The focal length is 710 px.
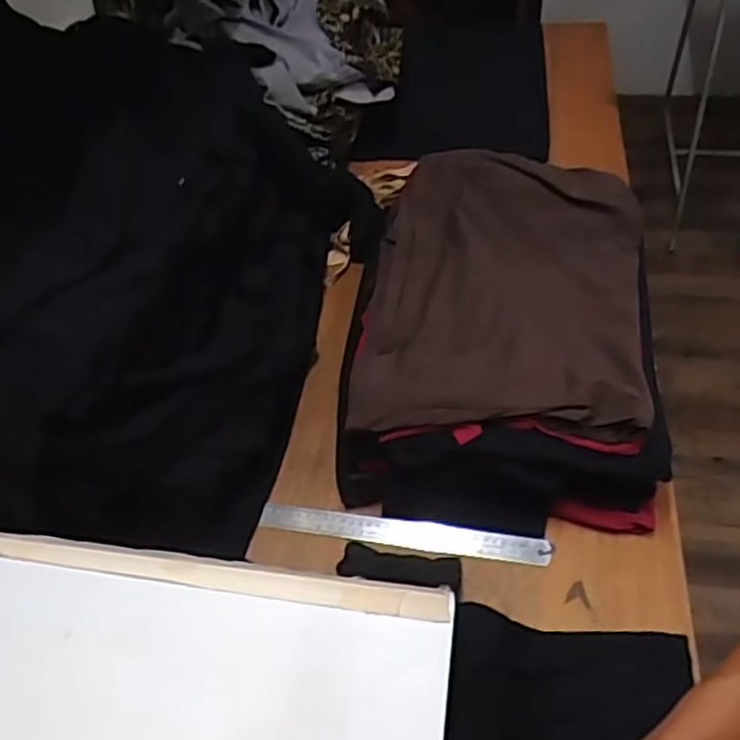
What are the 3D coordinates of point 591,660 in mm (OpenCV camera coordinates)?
(209, 273, 673)

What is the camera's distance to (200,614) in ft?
1.877

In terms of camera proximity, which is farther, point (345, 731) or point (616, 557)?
point (616, 557)

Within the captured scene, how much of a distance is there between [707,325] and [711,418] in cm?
31.4

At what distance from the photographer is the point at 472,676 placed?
0.640 m

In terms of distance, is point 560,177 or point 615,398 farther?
point 560,177

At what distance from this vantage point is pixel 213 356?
765 millimetres

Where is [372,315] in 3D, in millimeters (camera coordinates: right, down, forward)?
(3, -68, 894)

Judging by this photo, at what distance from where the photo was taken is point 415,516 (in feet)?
2.630

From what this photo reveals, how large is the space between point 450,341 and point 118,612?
457mm

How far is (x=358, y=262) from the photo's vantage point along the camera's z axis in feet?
3.543

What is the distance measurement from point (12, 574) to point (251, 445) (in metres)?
0.286

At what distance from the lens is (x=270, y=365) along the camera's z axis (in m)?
0.854

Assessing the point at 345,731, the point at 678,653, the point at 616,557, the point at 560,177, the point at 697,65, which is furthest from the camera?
the point at 697,65

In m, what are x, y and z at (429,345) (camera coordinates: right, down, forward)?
(0.069, -0.029, 0.835)

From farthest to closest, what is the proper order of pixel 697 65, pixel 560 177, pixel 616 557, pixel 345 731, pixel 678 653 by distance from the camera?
pixel 697 65
pixel 560 177
pixel 616 557
pixel 678 653
pixel 345 731

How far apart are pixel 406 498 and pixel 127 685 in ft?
1.162

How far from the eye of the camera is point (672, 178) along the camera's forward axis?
2267 mm

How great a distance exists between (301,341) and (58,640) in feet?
1.596

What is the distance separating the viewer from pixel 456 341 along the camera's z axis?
83.7 cm

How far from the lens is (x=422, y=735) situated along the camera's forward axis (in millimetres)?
508

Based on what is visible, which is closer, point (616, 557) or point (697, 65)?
point (616, 557)

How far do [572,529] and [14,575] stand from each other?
550 mm
